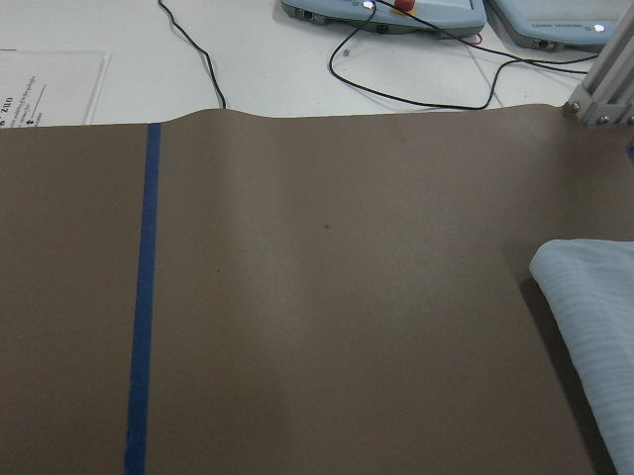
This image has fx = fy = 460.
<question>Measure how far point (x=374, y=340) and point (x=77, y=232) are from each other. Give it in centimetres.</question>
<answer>Approx. 20.4 centimetres.</answer>
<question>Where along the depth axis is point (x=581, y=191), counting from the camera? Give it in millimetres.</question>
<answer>Approx. 367 millimetres.</answer>
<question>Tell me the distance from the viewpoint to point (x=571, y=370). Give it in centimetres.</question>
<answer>Approx. 27.8 centimetres.</answer>
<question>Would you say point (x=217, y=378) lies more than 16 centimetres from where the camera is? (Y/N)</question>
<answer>Y.</answer>
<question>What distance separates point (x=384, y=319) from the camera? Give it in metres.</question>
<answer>Approx. 0.285 metres.</answer>
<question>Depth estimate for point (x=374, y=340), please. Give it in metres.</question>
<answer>Approx. 0.276 metres.</answer>
